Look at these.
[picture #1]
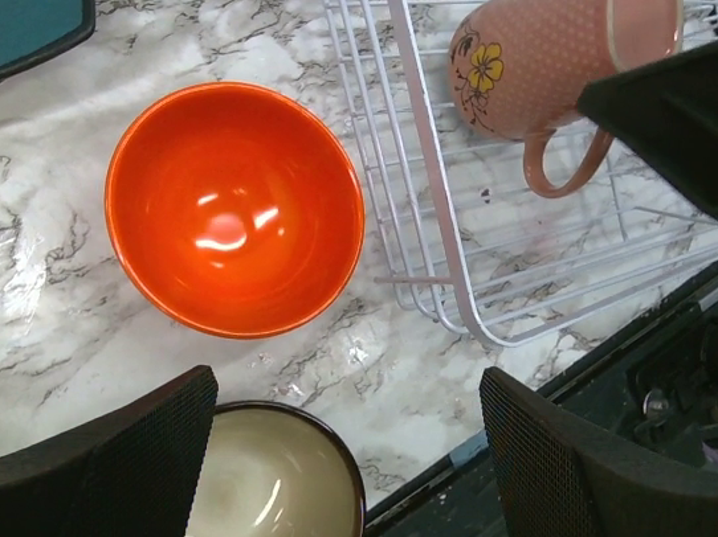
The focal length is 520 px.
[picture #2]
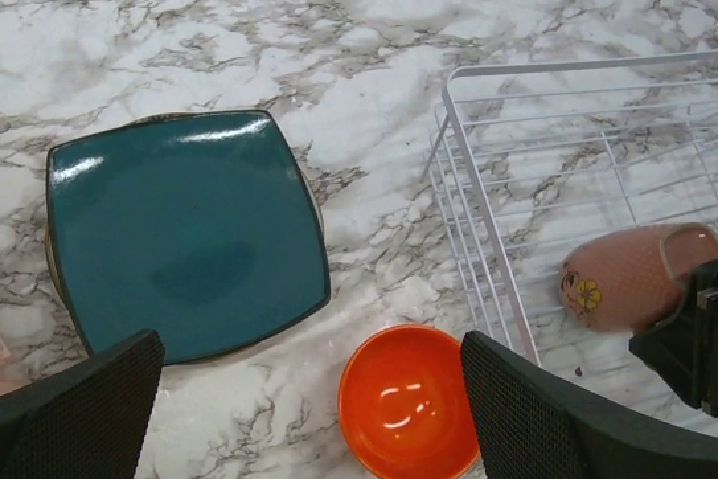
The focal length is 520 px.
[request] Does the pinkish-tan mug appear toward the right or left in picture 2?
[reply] Right
